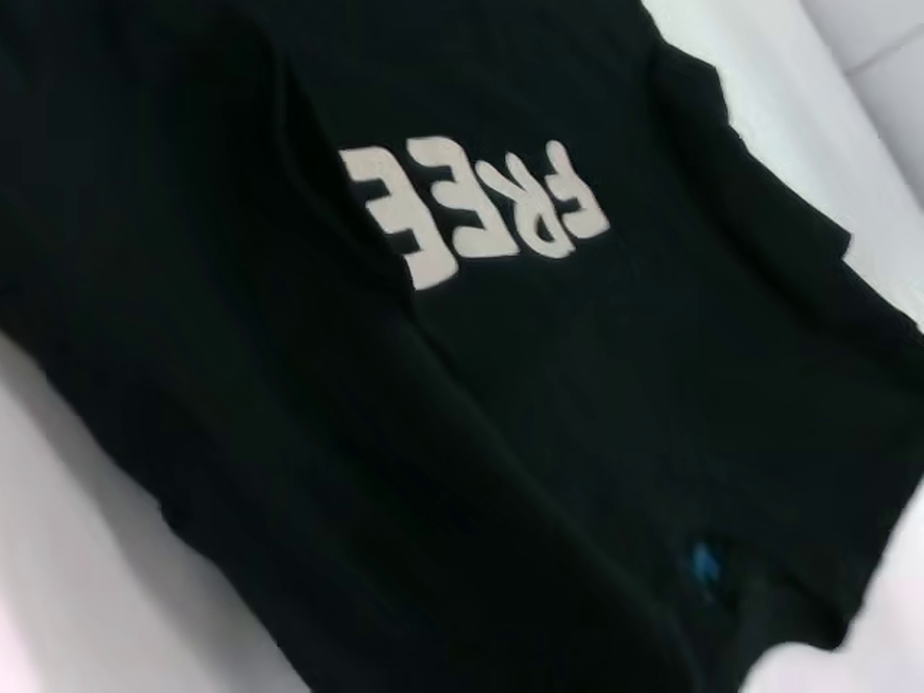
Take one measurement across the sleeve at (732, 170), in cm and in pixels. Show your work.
Physical span ≈ 22.3 cm
Edges: (646, 62), (886, 361)
Span in the image = √((886 − 646)² + (361 − 62)²) = 383 px
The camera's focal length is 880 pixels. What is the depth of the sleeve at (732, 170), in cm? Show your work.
Distance = focal length × physical span / span in the image = 880 × 22.3 / 383 = 51.2 cm
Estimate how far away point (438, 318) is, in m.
0.297
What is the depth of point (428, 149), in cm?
33.5
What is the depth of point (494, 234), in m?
0.339
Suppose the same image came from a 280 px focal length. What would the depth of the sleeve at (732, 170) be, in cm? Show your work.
Distance = focal length × physical span / span in the image = 280 × 22.3 / 383 = 16.3 cm
